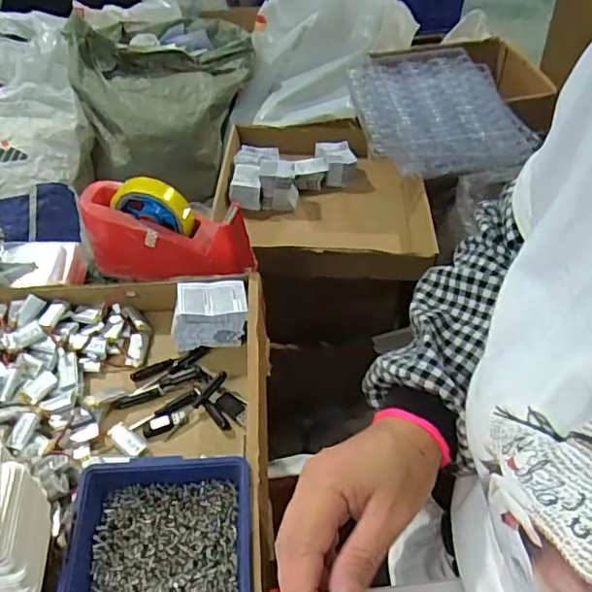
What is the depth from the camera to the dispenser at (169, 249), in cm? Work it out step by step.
Edges: (83, 223), (255, 257)
Real size parallel to the image plane ≈ 20.9 cm
Size in the image = √((255 - 83)² + (257 - 223)²) = 175 px
Focal length ≈ 560 px
Distance from the camera = focal length · real size / size in the image = 560 · 20.9 / 175 = 66.9 cm
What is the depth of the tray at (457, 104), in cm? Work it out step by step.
Edges: (365, 136), (538, 136)
Real size parallel to the image plane ≈ 34.2 cm
Size in the image = 538 - 365 = 173 px
Distance from the camera = focal length · real size / size in the image = 560 · 34.2 / 173 = 110.7 cm
